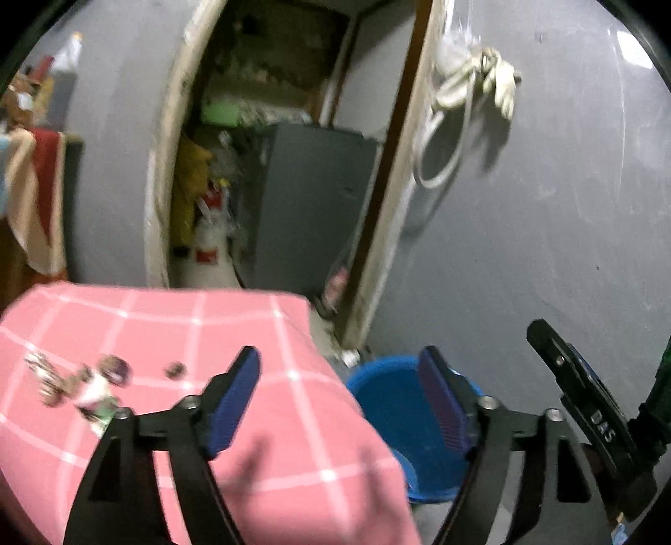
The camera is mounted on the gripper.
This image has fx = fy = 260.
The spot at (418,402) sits 45 centimetres from the camera.
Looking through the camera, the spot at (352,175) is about 110 centimetres away.
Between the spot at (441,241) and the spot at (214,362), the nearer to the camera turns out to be the spot at (214,362).
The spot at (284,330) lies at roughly 30 centimetres from the camera.
